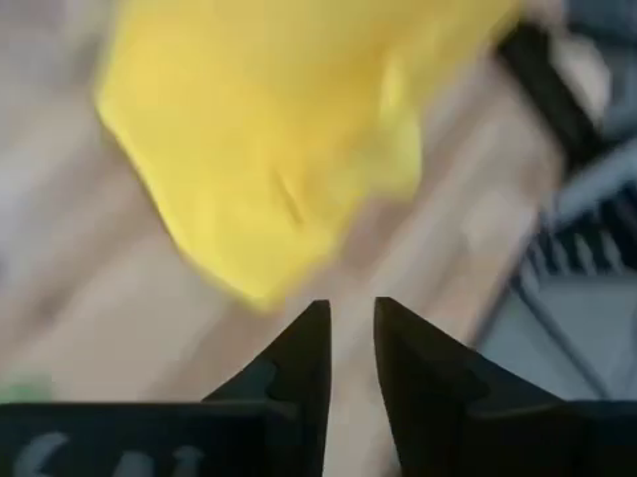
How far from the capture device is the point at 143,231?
1.109 feet

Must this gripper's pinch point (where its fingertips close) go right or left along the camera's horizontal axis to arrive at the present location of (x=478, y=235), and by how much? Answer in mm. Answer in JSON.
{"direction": "right", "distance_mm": 180}

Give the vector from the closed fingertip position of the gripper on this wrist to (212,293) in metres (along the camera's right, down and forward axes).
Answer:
(-0.096, 0.026, 0.248)

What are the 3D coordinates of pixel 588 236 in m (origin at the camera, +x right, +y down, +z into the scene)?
(0.421, -0.003, 0.674)

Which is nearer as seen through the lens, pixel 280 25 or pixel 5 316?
pixel 5 316

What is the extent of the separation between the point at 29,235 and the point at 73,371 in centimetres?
10.3

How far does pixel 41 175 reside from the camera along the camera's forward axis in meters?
0.309

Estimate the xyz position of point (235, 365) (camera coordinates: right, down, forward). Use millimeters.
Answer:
(-70, 107, 360)

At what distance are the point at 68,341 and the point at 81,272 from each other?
0.050 metres

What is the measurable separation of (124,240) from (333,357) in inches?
8.35

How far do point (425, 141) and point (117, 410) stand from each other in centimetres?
48.8

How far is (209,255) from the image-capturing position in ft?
1.181

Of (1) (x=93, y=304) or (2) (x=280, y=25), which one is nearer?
(1) (x=93, y=304)

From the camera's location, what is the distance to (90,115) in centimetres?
32.9

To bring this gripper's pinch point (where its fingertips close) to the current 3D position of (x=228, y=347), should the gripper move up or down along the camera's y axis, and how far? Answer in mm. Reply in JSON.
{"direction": "down", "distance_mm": 72}

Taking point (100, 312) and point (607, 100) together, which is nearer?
point (100, 312)

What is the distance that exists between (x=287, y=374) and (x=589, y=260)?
2.542 feet

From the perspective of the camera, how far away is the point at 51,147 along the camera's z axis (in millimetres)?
314

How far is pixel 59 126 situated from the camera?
12.53 inches

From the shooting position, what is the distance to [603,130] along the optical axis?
57.9 cm

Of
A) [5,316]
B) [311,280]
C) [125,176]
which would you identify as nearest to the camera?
[5,316]

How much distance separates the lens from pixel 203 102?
373mm

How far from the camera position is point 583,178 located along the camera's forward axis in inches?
22.12

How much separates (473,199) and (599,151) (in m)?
0.212

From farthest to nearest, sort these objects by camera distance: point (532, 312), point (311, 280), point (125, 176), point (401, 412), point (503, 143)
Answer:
point (532, 312), point (503, 143), point (311, 280), point (125, 176), point (401, 412)

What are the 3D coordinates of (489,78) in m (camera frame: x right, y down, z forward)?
(0.215, -0.202, 0.547)

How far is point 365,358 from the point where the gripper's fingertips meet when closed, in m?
0.327
